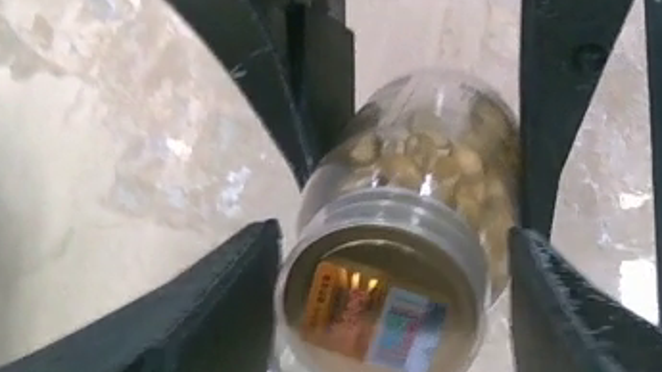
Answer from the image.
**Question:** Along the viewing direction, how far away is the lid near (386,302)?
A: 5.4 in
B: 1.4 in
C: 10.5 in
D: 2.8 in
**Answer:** A: 5.4 in

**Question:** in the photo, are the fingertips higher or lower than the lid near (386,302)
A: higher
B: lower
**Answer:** A: higher

